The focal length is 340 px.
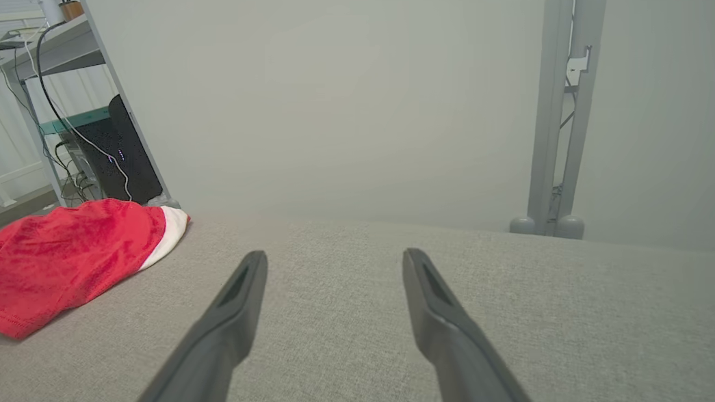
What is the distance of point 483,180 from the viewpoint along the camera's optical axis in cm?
60.4

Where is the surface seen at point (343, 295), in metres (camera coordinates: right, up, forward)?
(-0.012, -0.080, 0.285)

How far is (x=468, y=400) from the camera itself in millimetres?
65

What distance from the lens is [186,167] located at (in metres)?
0.88

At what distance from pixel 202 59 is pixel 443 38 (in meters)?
0.50

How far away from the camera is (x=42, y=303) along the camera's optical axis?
0.996 ft

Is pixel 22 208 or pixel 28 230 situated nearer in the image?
pixel 28 230

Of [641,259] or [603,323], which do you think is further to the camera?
[641,259]

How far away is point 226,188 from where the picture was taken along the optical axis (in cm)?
86.0

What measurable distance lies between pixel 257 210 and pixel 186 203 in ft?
0.87

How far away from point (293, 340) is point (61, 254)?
0.995 feet

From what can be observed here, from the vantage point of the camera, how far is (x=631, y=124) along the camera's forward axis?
0.50 meters

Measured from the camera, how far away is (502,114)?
0.55 meters

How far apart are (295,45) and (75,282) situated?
50.8 cm

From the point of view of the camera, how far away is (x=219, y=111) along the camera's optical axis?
2.466 feet

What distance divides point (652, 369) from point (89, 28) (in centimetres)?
117.1

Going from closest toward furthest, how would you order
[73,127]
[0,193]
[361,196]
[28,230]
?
[28,230], [361,196], [73,127], [0,193]

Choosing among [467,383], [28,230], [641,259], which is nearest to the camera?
[467,383]

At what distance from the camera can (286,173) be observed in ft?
2.50

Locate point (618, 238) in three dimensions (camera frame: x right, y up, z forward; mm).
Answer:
(425, -62, 575)

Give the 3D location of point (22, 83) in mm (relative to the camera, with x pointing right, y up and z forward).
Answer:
(-1205, 425, 1085)

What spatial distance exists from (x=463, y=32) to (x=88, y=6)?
879 millimetres

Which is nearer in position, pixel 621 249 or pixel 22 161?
pixel 621 249
